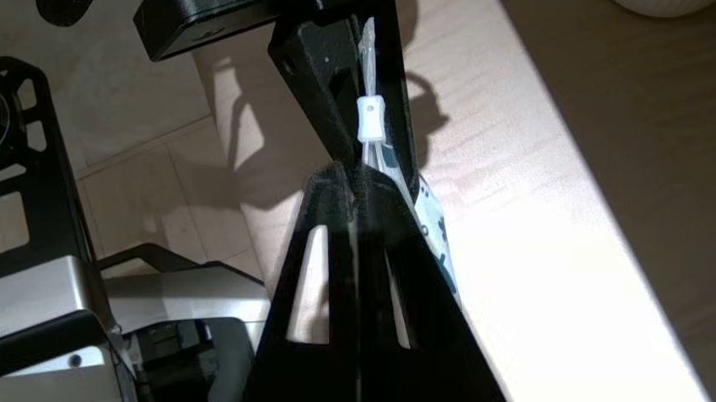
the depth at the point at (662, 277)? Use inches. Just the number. 13
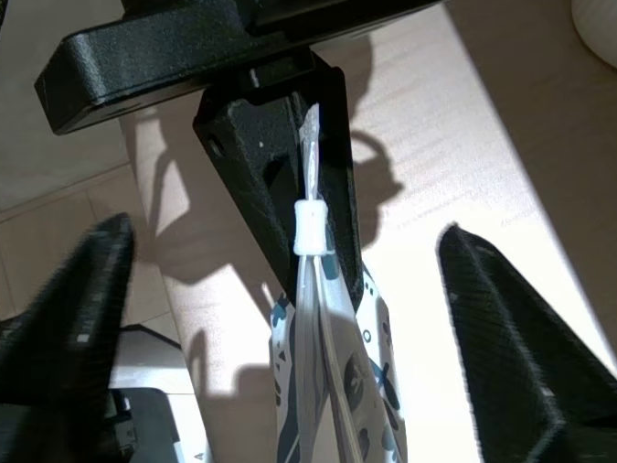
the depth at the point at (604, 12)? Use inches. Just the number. 14
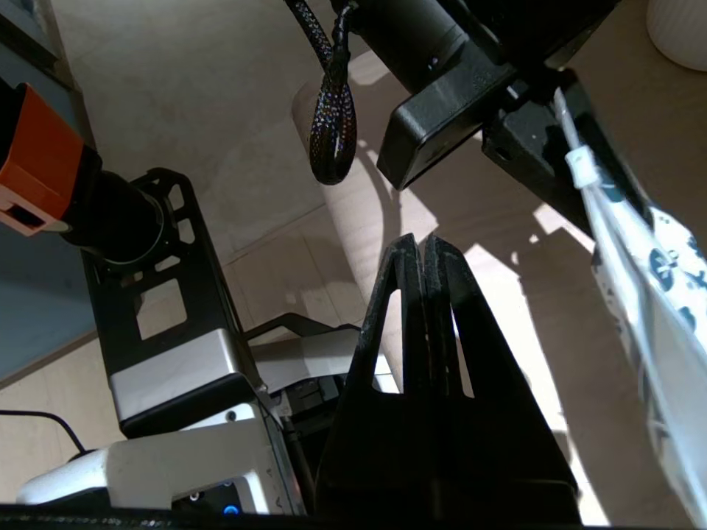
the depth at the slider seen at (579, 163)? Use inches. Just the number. 6
